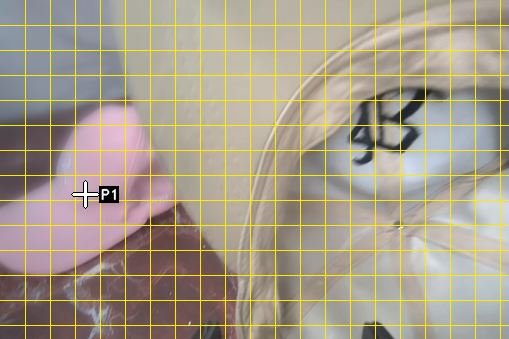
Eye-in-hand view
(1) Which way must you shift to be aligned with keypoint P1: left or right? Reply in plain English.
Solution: With the gripper as reference, keypoint P1 sits to the left.
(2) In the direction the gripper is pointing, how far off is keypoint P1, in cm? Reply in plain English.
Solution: Along the tool axis, keypoint P1 sits beyond the tool tip by 21.6 centimeters.
